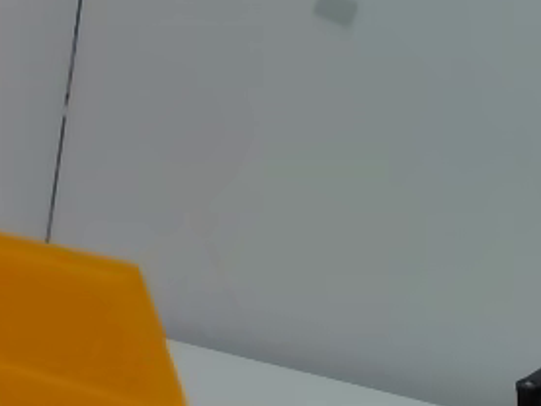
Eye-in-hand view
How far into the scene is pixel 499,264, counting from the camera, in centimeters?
Roughly 84.5 cm

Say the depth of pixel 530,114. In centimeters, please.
Roughly 83.1 cm

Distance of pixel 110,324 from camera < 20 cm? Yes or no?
No

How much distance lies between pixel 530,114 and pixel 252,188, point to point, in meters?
Roughly 0.207 m

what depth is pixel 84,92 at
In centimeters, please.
Roughly 90.8 cm

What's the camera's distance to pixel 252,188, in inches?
Roughly 34.8 in

